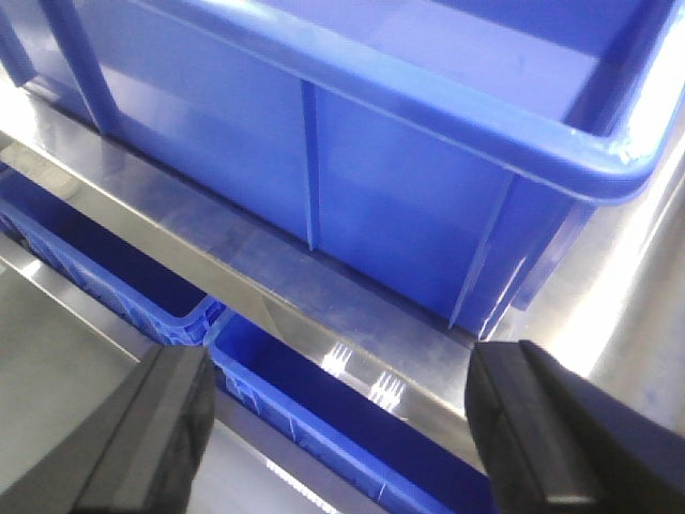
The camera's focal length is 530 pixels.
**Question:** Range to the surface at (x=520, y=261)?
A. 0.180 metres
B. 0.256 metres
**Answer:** B. 0.256 metres

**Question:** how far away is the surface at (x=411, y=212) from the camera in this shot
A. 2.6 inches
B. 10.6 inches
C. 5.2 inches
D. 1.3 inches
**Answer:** B. 10.6 inches

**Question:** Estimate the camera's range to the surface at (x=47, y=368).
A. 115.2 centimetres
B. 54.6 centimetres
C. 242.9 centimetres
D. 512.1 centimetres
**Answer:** A. 115.2 centimetres

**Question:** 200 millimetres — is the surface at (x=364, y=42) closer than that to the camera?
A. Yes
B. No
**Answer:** B. No

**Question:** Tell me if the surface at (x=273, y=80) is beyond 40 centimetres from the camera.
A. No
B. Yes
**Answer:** A. No

